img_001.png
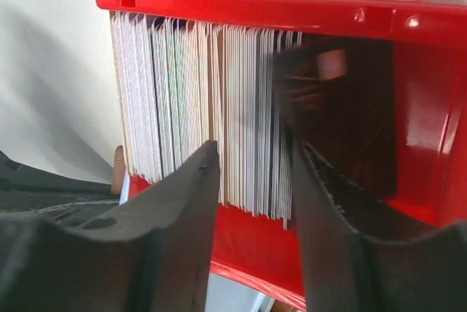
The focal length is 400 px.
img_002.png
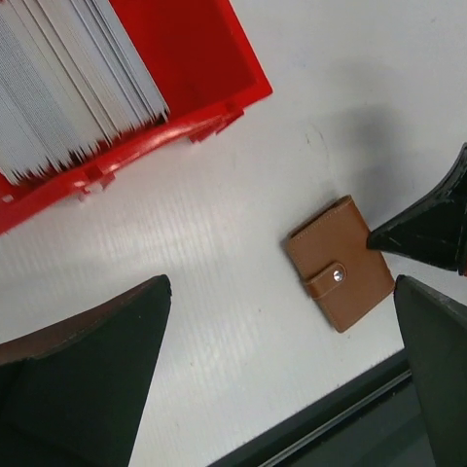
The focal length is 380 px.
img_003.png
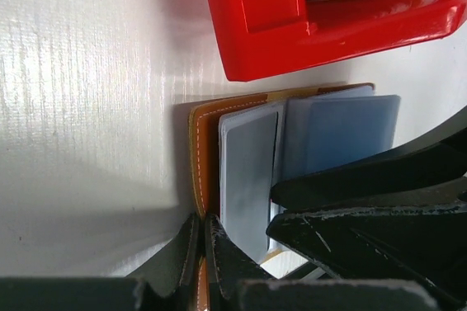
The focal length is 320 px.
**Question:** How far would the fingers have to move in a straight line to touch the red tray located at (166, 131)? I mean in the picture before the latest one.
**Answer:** 11.8 cm

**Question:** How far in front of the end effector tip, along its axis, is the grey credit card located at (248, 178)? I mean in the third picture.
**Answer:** 1.8 cm

